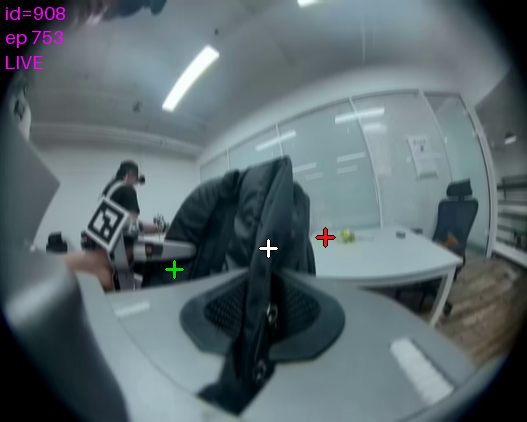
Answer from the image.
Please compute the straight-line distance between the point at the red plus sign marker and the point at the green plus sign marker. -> 1.26 meters or so.
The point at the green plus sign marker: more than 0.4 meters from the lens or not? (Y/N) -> N
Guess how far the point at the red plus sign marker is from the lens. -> It's roughly 1.16 meters from the lens.
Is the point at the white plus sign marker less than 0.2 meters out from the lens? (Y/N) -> Y
